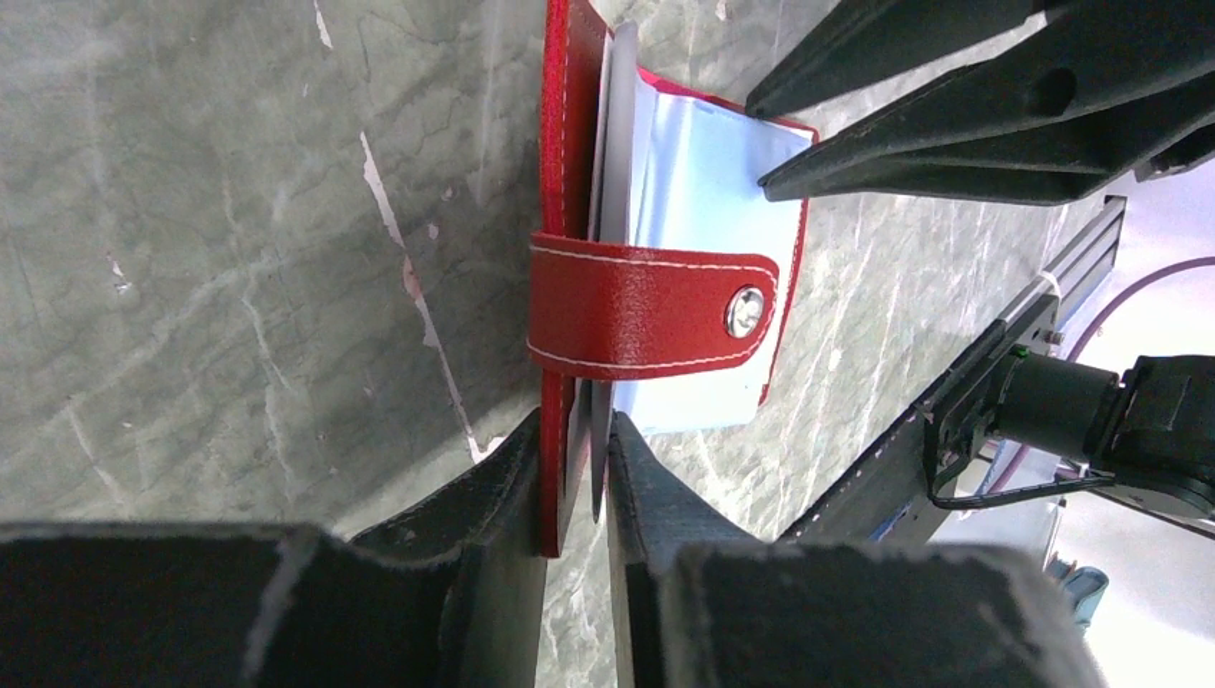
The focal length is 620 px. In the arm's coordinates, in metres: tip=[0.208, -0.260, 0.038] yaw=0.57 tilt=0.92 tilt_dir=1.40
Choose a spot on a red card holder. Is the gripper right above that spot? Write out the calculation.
Red card holder: pixel (631, 301)
Going straight down, the gripper lands at: (517, 391)
Error right in the image ≈ -0.023 m (as if seen from straight overhead; perspective puts the point's pixel right of the landing spot)
Error up in the image ≈ 0.038 m
Image right, in the arm's axes = (cos(yaw), sin(yaw)) = (cos(0.57), sin(0.57)) = (0.842, 0.540)
Image up, in the arm's axes = (-sin(yaw), cos(yaw)) = (-0.540, 0.842)
Move = error right · image right + error up · image up = -0.023 · (0.842, 0.540) + 0.038 · (-0.540, 0.842) = (-0.040, 0.020) m
New position = tip + move = (0.208, -0.260) + (-0.040, 0.020) = (0.168, -0.240) m
Distance to move = √((-0.040)² + 0.020²) = 0.045 m
Lined up (within 0.02 m)? 0.045 ≥ 0.02, so no
